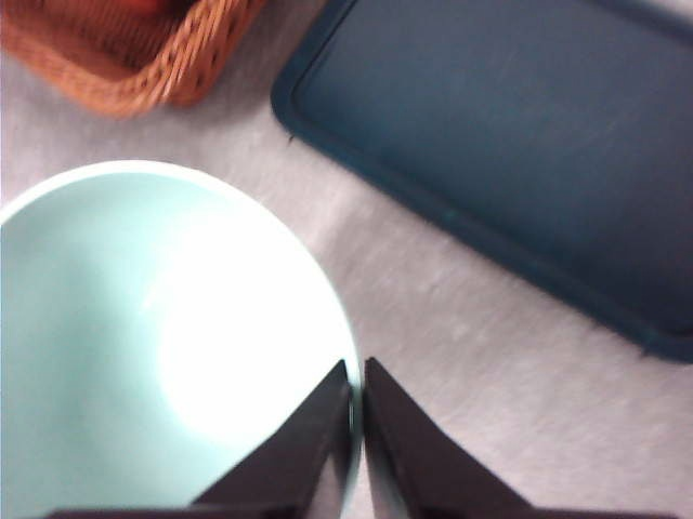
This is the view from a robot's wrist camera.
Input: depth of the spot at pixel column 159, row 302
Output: About 0.169m
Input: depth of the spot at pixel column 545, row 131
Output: About 0.255m
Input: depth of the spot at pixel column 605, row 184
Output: About 0.245m
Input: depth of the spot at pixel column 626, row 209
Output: About 0.241m
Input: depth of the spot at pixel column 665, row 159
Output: About 0.242m
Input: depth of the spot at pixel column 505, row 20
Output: About 0.269m
